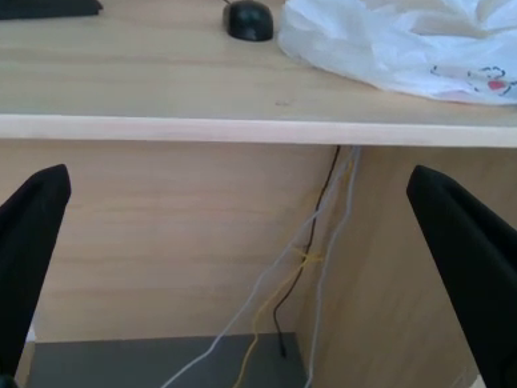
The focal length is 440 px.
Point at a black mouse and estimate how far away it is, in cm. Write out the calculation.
Location: (247, 15)
Endpoints: (224, 20), (272, 20)
Size in the image = 272 - 224 = 48 px
Real size ~ 5.3 cm
Depth = focal length * real size / size in the image = 440 * 5.3 / 48 = 48.6 cm
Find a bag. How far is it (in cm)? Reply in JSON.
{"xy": [413, 39], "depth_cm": 31.3}
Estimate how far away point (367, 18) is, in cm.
32.4
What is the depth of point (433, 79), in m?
0.354
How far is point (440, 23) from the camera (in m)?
0.484
